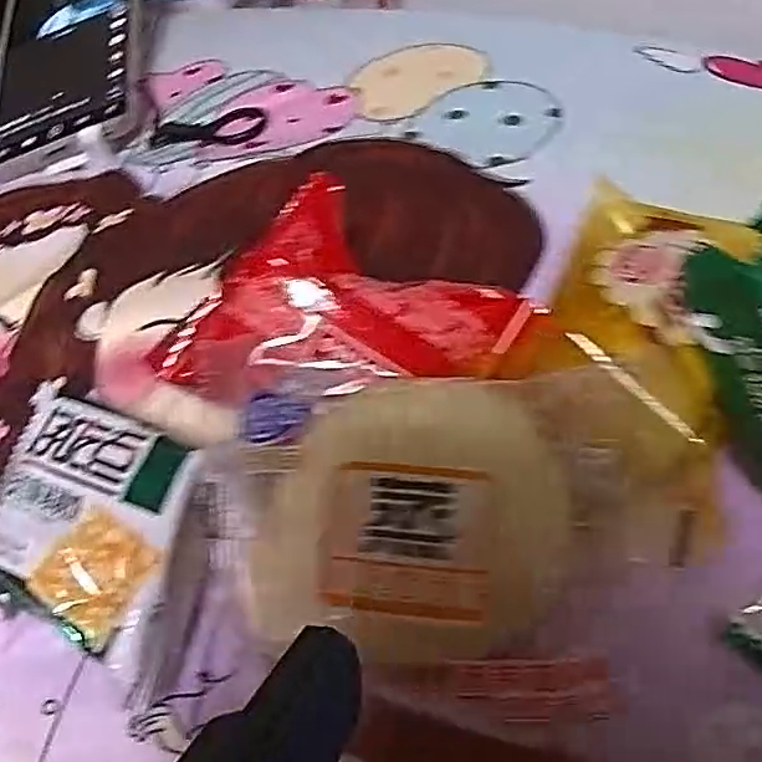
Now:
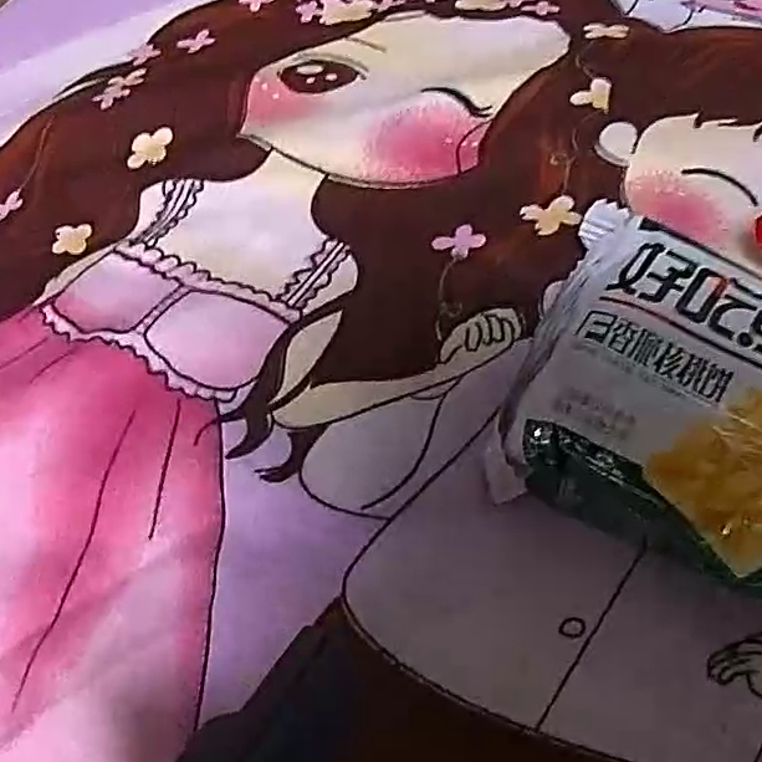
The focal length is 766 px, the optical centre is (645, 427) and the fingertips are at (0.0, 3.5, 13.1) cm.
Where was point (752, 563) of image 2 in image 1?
[102, 640]
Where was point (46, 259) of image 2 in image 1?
out of view
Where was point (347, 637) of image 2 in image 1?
out of view
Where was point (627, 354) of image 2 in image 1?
[25, 500]
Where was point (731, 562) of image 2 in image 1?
[93, 641]
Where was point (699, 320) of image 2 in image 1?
[64, 461]
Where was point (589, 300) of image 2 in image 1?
[16, 464]
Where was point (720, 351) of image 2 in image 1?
[74, 482]
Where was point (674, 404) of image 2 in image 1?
[49, 529]
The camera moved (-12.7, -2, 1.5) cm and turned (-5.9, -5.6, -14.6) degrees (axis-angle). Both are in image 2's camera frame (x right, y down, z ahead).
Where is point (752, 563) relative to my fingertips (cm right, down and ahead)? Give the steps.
Match in image 1: (102, 640)
Lens distortion: too large to triangulate
Depth ≈ 12.6 cm
Right of the camera = (x − centre x) × depth ÷ focal length = (752 − 645) × 12.6 ÷ 766 = 1.8 cm
Down from the camera = (y − centre y) × depth ÷ focal length = (563 − 427) × 12.6 ÷ 766 = 2.2 cm
From the fingertips = (right, down, depth) − fingertips = (1.8, 2.2, 12.6) − (0.0, 3.5, 13.1) = (1.8, -1.3, -0.5) cm
Would closing now pinch that exact spot? maybe
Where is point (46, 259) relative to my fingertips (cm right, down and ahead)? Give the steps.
Match in image 1: out of view, so can't triangulate
Depth ≈ 14.1 cm
Right of the camera ≈ -14.6 cm
Down from the camera ≈ -4.1 cm
From the fingertips = (right, down, depth) − fingertips = (-14.6, -4.1, 14.1) − (0.0, 3.5, 13.1) = (-14.6, -7.6, 1.0) cm
Would closing now pinch that exact spot? no
